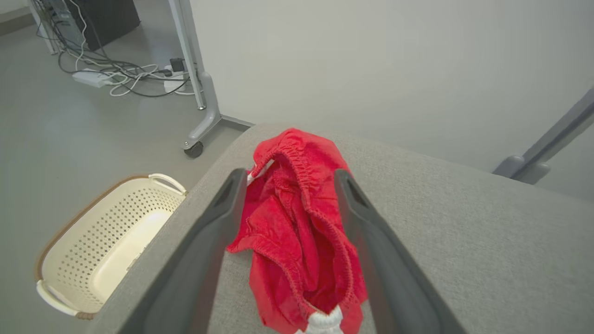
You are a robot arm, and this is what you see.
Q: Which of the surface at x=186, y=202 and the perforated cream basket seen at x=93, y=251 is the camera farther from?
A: The perforated cream basket seen at x=93, y=251.
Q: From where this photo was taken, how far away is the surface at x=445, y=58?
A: 491 millimetres.
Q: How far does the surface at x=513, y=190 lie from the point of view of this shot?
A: 343 millimetres.
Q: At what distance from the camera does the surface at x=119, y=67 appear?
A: 1323 millimetres.
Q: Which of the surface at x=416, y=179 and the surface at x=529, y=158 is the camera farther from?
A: The surface at x=529, y=158.
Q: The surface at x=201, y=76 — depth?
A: 808 millimetres.
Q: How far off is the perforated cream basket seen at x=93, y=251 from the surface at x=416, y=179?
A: 746 millimetres.
